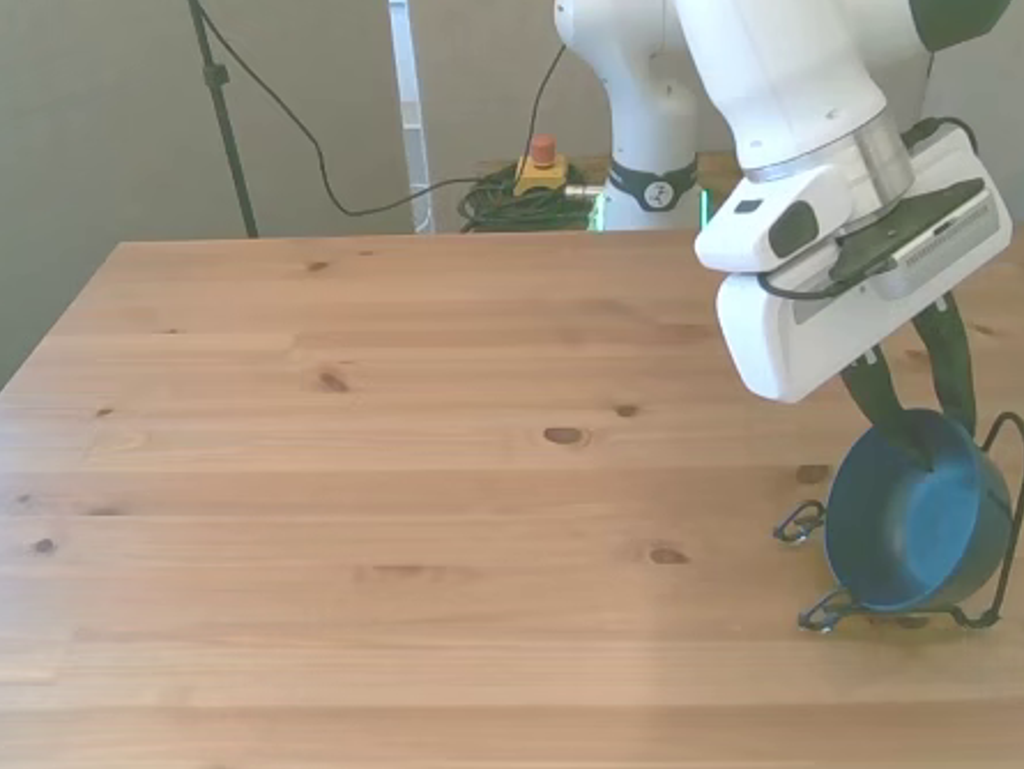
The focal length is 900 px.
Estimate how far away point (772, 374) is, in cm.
50.1
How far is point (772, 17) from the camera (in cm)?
46.5
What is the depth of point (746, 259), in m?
0.48
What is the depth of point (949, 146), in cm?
53.9
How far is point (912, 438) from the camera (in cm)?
54.9
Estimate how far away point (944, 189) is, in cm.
53.9
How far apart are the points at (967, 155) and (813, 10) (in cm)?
15.2
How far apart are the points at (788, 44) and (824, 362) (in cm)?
17.7
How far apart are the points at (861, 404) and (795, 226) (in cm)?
13.7
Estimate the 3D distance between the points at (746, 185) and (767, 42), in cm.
9.0
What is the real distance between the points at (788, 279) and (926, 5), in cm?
17.5
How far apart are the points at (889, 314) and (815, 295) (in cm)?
5.1
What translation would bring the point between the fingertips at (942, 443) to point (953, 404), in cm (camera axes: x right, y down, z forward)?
1.0, -2.4, 0.5
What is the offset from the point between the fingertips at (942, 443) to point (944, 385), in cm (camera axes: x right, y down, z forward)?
0.3, -3.6, 0.3
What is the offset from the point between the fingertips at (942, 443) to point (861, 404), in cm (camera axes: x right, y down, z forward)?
-5.8, -2.7, -2.0
